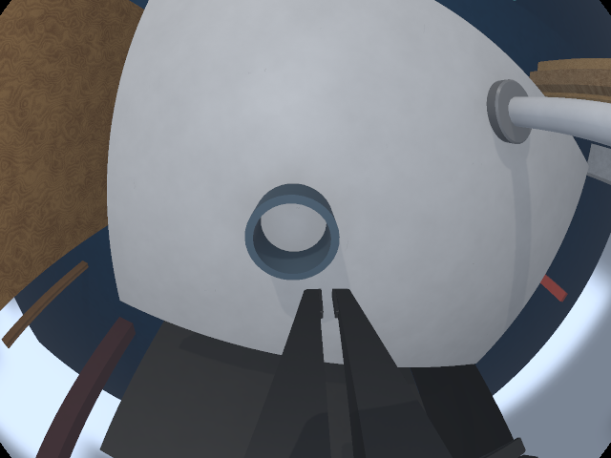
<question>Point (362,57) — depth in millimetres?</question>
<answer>193</answer>
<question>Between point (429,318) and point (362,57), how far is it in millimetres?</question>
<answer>396</answer>
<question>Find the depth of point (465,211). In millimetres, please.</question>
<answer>263</answer>
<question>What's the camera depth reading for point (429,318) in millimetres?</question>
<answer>340</answer>
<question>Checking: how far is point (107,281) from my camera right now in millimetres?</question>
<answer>1247</answer>
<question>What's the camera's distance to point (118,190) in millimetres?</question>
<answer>244</answer>
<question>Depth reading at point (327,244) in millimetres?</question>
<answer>239</answer>
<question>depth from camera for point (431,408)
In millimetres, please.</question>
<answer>1160</answer>
